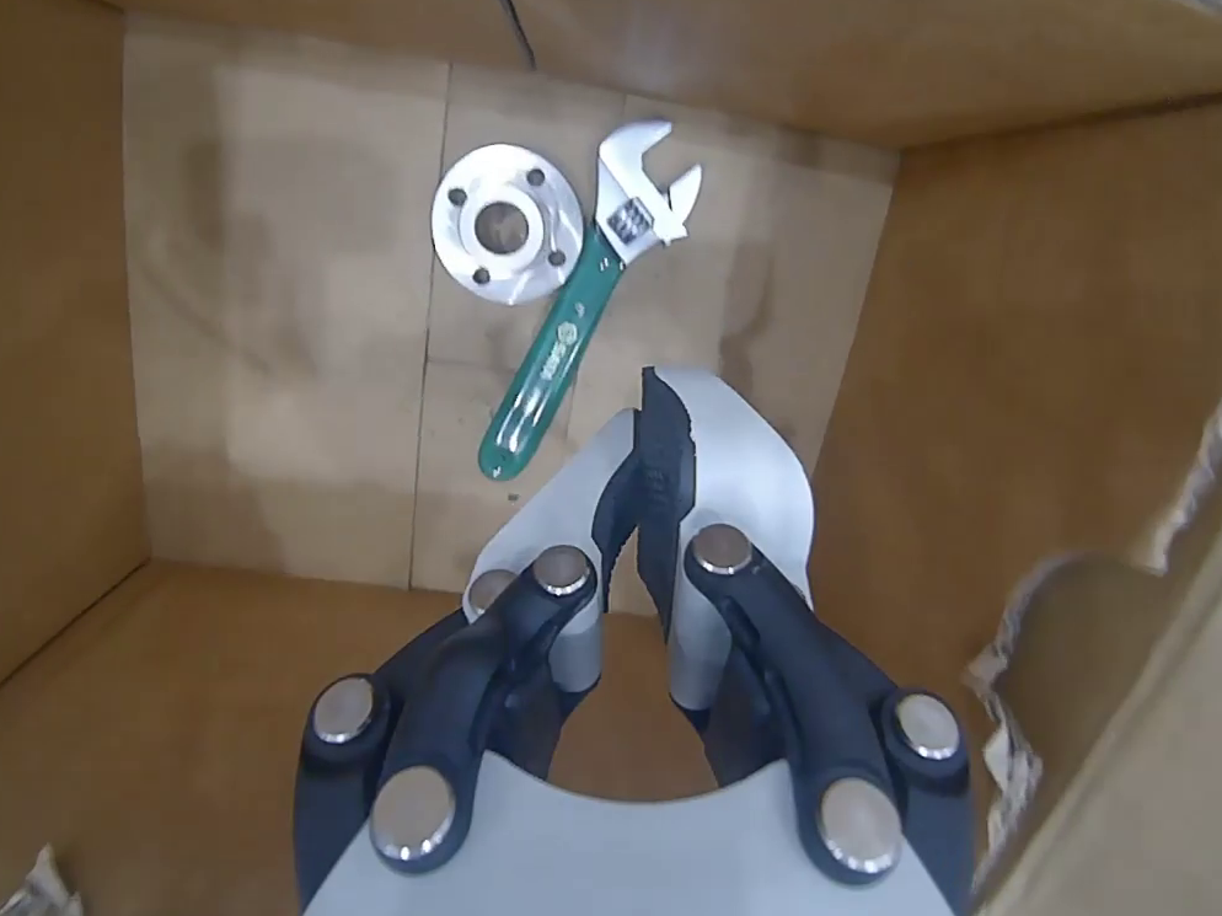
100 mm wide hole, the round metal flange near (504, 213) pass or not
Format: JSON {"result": true}
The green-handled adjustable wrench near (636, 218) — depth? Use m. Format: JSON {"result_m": 0.214}
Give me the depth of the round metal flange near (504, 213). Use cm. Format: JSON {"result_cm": 22.0}
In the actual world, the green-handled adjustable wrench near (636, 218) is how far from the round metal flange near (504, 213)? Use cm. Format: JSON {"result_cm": 5.0}
